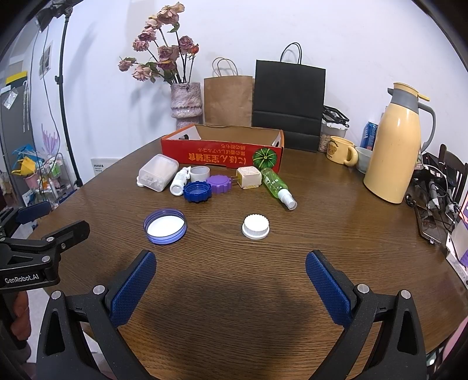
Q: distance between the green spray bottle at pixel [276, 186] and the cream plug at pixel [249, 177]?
6 centimeters
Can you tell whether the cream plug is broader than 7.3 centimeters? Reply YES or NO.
NO
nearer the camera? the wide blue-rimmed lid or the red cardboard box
the wide blue-rimmed lid
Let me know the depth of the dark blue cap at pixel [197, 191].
33 centimeters
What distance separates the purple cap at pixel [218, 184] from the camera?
35 centimeters
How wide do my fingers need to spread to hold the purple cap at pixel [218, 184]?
4 centimeters
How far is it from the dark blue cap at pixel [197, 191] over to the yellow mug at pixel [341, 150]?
48 centimeters
